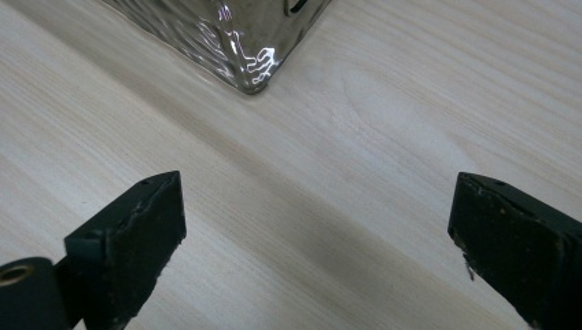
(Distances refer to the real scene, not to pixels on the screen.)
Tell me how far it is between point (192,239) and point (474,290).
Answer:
In the real scene, point (192,239) and point (474,290) are separated by 14.3 centimetres, point to point.
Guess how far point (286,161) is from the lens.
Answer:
From the viewpoint of this photo, point (286,161) is 16.2 centimetres away.
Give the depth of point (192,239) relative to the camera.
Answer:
Point (192,239) has a depth from the camera of 15.4 centimetres.
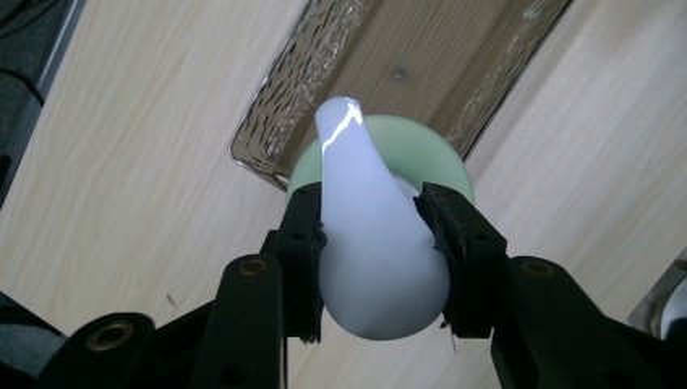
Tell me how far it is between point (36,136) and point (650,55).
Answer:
In the real scene, point (36,136) and point (650,55) are separated by 58.9 centimetres, point to point.
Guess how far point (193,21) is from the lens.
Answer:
From the viewpoint of this photo, point (193,21) is 33.3 centimetres away.
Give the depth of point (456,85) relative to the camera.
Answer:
Point (456,85) has a depth from the camera of 31.1 centimetres.
